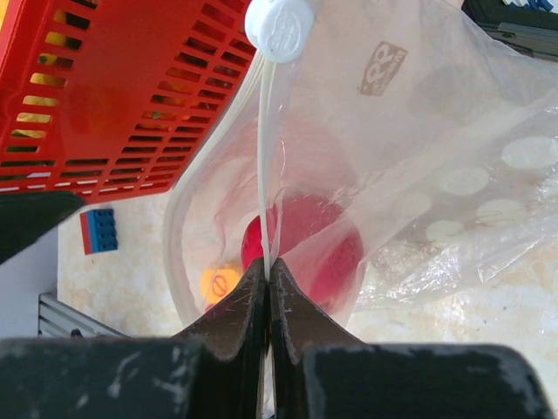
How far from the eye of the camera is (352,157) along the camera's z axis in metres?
0.27

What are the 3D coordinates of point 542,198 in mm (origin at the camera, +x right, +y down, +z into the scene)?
(185, -8, 261)

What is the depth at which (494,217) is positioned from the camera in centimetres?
27.8

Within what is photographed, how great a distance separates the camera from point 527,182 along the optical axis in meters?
0.26

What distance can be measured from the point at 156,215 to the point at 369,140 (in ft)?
1.12

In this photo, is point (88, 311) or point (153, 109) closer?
point (153, 109)

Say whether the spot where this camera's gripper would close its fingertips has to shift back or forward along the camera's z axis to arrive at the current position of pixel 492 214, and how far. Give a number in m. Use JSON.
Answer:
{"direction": "forward", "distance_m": 0.129}

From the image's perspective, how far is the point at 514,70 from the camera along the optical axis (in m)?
0.26

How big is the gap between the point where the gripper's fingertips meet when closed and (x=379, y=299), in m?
0.21

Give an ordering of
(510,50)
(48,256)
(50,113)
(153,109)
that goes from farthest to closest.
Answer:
(48,256) > (153,109) > (50,113) > (510,50)

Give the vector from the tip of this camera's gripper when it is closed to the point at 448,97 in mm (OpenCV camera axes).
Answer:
(126, -102, 122)

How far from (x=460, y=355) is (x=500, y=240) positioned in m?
0.29

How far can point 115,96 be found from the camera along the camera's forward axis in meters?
0.31

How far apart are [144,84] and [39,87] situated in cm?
8.2

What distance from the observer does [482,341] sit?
29.1cm

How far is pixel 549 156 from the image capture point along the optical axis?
25.7 cm

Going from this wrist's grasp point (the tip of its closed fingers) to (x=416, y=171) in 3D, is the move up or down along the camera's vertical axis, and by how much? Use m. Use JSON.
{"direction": "up", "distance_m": 0.050}

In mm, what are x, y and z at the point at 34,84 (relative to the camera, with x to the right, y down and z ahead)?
(-166, -85, 254)

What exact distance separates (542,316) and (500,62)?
18.3 centimetres

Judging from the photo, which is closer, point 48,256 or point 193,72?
point 193,72

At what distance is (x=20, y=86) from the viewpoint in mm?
242

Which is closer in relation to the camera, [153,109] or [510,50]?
[510,50]

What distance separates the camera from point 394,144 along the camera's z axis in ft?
0.92

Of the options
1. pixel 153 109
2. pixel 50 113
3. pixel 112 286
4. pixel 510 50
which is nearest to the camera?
pixel 510 50

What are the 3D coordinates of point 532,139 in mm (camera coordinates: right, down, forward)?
(176, -49, 260)

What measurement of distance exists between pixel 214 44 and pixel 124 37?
3.35 inches

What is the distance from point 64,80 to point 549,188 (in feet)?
1.16
